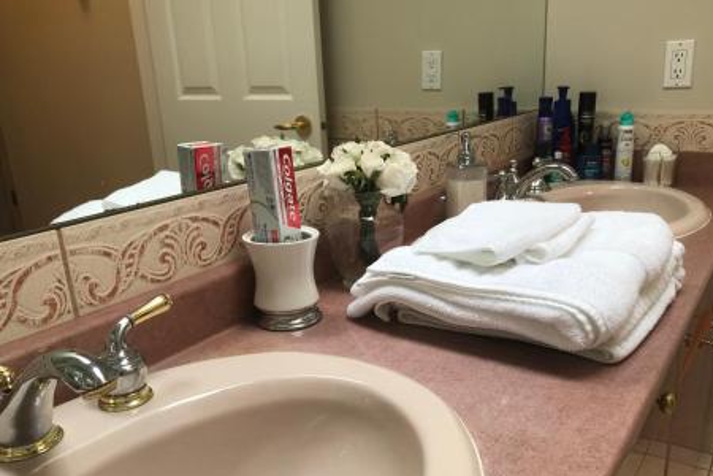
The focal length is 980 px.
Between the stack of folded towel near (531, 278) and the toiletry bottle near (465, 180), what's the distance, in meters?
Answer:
0.474 meters
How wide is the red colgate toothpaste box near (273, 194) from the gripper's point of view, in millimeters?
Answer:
54 millimeters
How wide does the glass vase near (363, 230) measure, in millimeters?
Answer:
117 millimeters
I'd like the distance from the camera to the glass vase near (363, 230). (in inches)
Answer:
51.5 inches
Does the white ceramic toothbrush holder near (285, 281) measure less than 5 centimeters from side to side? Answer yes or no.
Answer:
no
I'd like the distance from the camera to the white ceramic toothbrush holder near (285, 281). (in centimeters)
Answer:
117.2 centimeters
